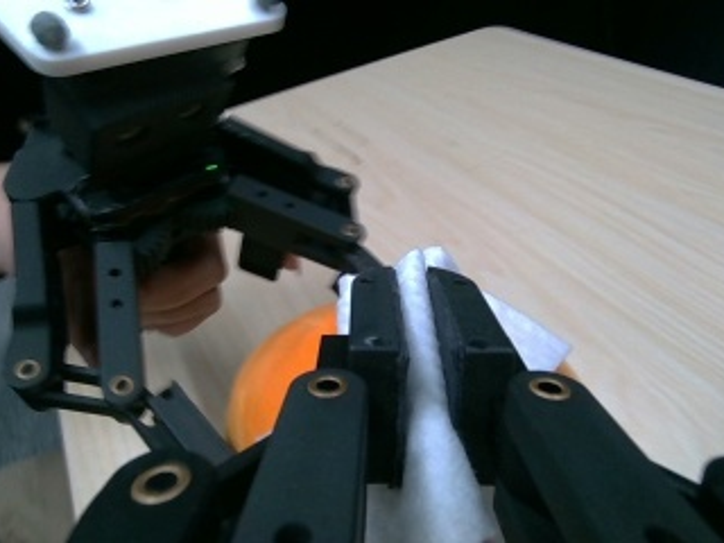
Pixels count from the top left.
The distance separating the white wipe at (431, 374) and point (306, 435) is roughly 3 centimeters.
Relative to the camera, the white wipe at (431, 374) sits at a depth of 9 centimeters.
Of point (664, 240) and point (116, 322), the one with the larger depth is point (664, 240).
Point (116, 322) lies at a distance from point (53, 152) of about 6 centimeters.
